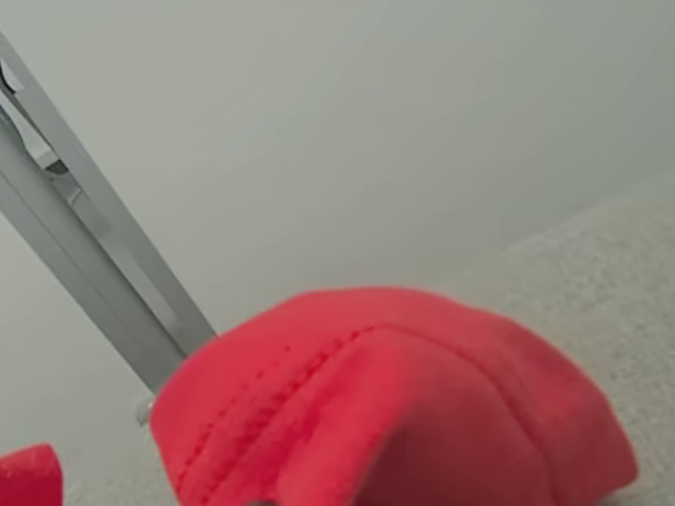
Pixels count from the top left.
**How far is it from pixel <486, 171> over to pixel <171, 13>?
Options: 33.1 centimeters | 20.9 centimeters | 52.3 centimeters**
20.9 centimeters

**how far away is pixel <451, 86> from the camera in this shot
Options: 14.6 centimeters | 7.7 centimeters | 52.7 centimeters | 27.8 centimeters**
52.7 centimeters

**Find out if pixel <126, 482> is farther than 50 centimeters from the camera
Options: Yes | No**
No

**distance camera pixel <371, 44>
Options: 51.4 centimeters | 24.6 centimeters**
51.4 centimeters

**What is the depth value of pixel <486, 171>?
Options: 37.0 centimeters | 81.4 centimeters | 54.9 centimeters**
54.9 centimeters

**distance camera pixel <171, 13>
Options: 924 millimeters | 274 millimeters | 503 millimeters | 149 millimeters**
503 millimeters

